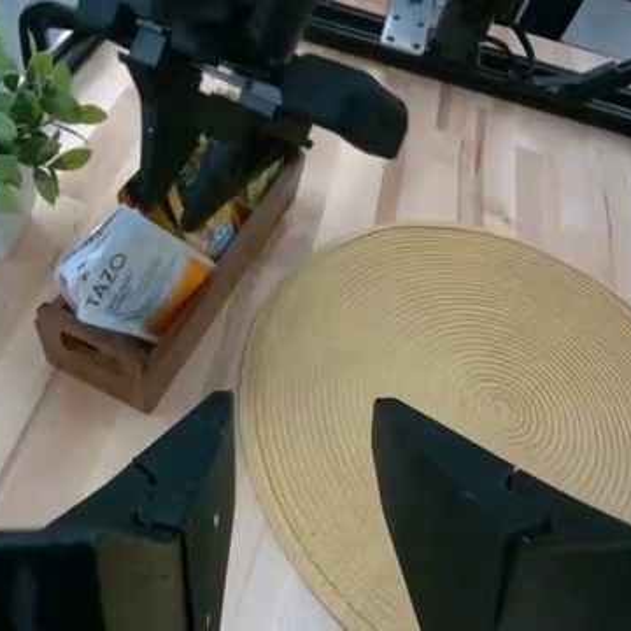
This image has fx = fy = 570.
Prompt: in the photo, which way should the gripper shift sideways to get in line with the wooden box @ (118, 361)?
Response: left

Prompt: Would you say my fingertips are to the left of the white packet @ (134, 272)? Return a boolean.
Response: false

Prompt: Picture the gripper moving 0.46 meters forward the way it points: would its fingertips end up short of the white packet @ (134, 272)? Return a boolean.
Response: false

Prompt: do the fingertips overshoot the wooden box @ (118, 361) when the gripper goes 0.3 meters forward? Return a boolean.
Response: true

